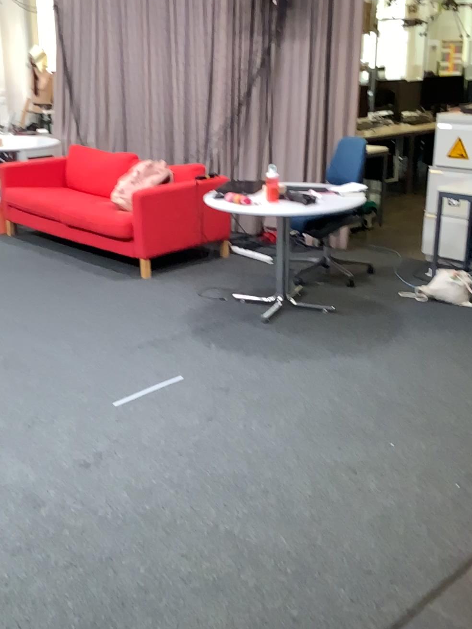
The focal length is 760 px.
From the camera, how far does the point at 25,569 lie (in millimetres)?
2469

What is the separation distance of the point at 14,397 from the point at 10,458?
0.61 metres

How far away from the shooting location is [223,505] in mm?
2817

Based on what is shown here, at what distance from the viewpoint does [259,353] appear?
4198 mm

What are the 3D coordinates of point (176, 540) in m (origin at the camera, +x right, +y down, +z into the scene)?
(-0.20, 0.77, 2.61)

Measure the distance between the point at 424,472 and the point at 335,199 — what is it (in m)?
2.10

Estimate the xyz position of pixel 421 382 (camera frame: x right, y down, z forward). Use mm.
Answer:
(927, 341, 3852)

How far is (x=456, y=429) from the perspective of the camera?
3377mm

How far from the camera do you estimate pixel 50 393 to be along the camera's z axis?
3729 millimetres

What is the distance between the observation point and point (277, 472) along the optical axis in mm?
3031

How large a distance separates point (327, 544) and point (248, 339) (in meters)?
1.92

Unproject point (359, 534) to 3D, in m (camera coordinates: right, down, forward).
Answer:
(0.43, 0.75, 2.65)

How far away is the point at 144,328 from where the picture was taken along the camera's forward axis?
4.56 m

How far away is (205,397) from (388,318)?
1.59 metres

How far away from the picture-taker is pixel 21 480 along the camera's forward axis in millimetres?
2976

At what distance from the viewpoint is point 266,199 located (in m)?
4.59
